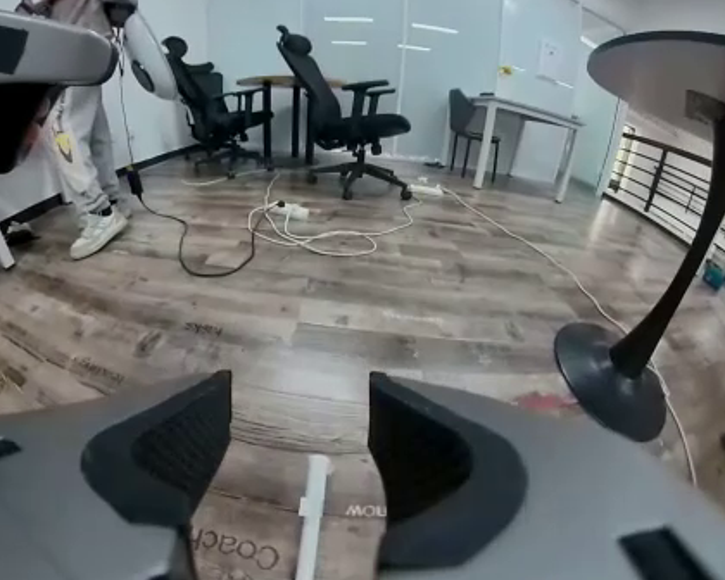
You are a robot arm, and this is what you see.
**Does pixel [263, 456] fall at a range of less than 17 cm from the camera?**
No

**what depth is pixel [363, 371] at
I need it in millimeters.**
Along the camera's viewing axis, pixel [363, 371] is 557 mm out.

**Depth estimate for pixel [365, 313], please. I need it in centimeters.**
The camera is separated from pixel [365, 313] by 70.3 cm.

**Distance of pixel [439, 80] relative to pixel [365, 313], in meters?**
The actual distance between pixel [365, 313] and pixel [439, 80] is close to 2.820 m.

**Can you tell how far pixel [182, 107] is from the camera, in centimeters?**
In camera coordinates, pixel [182, 107] has a depth of 196.6 cm.

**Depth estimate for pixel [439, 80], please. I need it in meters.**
The depth of pixel [439, 80] is 2.235 m.

